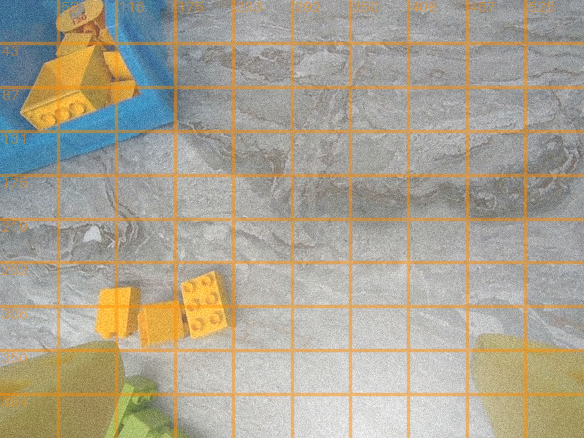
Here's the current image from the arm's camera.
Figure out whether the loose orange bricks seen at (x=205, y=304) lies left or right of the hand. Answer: left
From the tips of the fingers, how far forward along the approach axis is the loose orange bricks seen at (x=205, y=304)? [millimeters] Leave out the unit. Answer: 161
